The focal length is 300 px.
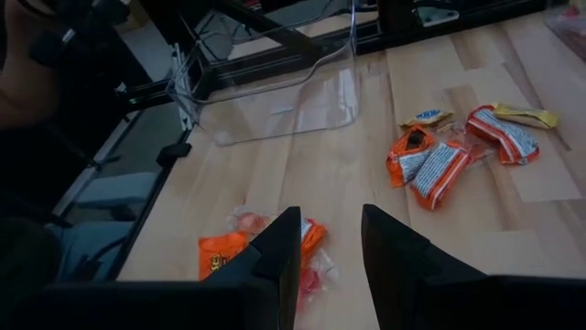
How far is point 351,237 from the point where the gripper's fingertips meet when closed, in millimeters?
188

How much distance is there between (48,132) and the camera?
213.6 cm

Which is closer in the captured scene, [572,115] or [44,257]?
[572,115]

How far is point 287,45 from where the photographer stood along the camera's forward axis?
50.3cm

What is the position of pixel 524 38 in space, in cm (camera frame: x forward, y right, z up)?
(38.9, 30.2, 17.0)

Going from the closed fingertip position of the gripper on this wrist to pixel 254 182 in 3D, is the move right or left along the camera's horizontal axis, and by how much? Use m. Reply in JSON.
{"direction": "left", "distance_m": 0.063}

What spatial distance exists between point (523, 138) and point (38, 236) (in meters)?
0.869

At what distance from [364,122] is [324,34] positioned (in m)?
0.228

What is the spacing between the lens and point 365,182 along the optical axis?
0.322 metres

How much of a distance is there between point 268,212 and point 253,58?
0.358m

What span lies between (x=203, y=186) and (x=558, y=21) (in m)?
0.508

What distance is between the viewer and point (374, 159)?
0.339m

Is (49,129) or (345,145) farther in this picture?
(49,129)

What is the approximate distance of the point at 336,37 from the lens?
50.9 cm

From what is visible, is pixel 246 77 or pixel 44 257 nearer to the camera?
pixel 246 77

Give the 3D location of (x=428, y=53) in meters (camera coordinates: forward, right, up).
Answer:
(0.437, 0.196, 0.167)

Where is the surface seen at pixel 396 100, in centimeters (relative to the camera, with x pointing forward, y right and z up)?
(39.3, 13.3, 8.8)

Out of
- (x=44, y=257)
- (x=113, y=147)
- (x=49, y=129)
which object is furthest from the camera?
(x=113, y=147)

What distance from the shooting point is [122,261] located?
36.6cm

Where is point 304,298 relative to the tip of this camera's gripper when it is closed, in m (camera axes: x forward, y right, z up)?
(0.152, -0.002, -0.097)

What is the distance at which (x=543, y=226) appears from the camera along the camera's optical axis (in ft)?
0.774

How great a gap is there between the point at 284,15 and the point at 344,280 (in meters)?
0.676

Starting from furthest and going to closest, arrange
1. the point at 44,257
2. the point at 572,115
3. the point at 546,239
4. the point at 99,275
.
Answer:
the point at 44,257, the point at 99,275, the point at 572,115, the point at 546,239

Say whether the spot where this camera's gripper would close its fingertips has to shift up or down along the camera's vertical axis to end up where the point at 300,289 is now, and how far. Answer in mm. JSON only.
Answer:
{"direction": "down", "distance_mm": 90}

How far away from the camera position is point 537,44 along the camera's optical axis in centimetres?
37.3

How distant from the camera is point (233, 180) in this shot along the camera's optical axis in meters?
0.398

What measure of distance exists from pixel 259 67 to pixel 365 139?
27.8cm
